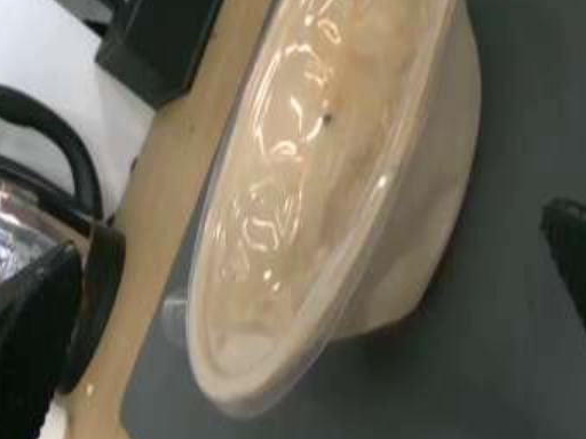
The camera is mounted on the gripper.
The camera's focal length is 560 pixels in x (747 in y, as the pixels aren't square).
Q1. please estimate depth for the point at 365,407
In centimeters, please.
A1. It's about 24.0 cm away.

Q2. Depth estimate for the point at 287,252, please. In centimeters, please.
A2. Maybe 25.3 cm.

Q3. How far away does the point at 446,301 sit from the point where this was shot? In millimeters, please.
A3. 224 mm from the camera.

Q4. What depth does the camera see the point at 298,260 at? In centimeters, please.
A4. The depth is 25.2 cm.

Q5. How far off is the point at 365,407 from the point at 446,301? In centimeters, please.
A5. Straight line: 4.9 cm.

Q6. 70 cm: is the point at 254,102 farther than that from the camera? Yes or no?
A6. no

